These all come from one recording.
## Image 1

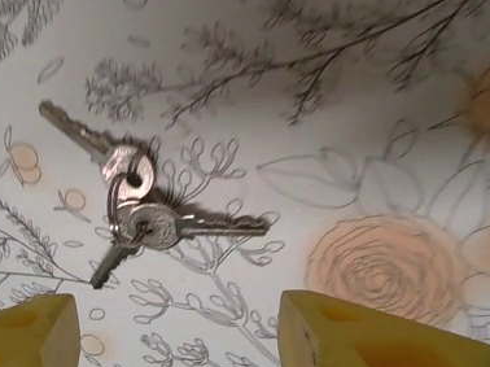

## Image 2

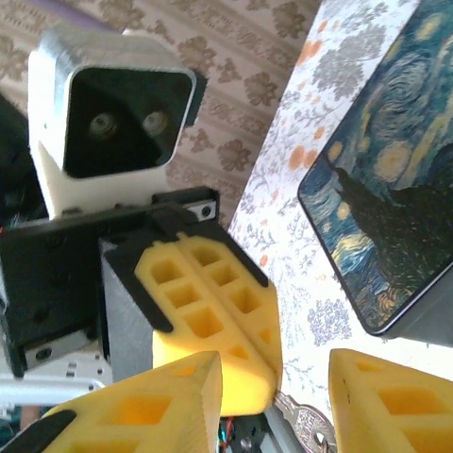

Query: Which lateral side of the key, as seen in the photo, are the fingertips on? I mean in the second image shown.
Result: left
